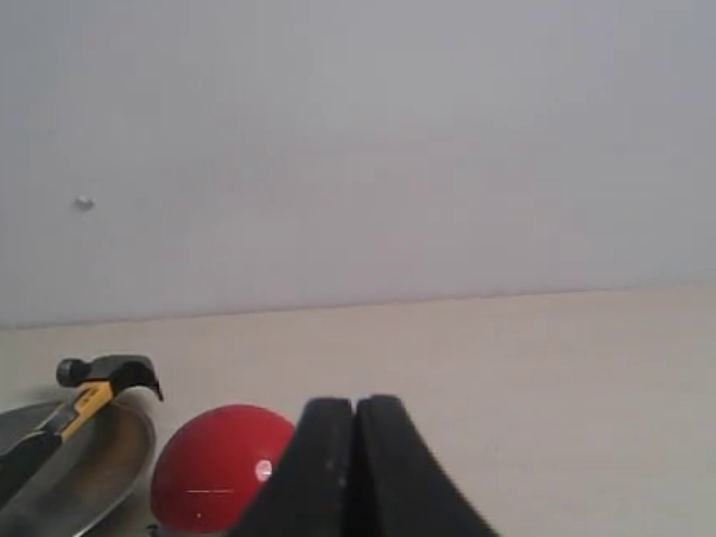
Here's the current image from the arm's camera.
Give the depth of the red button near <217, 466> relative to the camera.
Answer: The depth is 17.7 inches.
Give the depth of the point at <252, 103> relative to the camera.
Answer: The depth is 27.7 inches.
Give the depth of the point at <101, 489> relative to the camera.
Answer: The depth is 21.6 inches.
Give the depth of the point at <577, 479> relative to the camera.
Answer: The depth is 19.1 inches.
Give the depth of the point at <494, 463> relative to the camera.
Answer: The depth is 20.1 inches.
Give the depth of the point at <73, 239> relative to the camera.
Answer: The depth is 31.6 inches.
